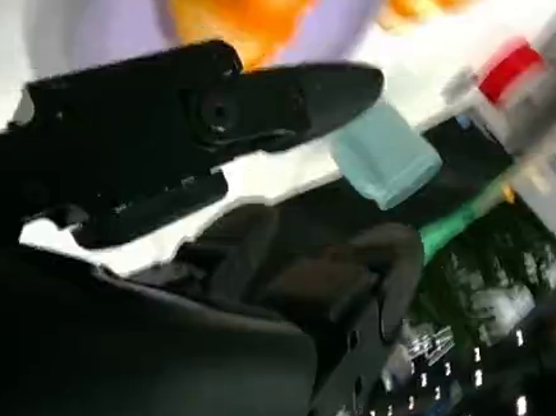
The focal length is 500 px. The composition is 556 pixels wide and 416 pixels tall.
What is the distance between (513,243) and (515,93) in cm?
335.2

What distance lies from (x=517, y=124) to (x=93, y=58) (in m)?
1.891

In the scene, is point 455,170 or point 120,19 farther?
point 455,170

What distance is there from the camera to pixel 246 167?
1.586 feet

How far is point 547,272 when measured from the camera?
11.959 ft

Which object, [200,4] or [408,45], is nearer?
[200,4]

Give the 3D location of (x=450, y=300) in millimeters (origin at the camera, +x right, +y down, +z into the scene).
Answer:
(1511, 815, 4256)

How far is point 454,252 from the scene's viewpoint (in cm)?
407.0

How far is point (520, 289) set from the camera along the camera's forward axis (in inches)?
151.06

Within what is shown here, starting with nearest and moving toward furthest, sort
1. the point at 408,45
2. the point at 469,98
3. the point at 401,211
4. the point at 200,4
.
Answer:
the point at 200,4, the point at 408,45, the point at 469,98, the point at 401,211

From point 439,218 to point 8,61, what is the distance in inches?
34.21

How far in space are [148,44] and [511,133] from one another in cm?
185.3

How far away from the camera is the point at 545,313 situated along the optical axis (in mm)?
4315

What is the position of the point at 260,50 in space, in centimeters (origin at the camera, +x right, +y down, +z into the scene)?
(-0.8, -7.7, 24.6)

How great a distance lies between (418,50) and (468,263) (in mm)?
3855

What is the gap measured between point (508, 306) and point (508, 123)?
2.613 meters

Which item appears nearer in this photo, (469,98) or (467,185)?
(469,98)

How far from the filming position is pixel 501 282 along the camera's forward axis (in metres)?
3.870

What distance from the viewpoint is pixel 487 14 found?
1.693 ft

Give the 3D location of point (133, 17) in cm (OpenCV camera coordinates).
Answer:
(-6.7, -8.9, 24.2)

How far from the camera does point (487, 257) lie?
3.871m

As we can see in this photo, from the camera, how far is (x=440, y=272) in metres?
4.210

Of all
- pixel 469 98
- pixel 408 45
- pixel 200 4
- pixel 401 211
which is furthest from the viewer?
pixel 401 211
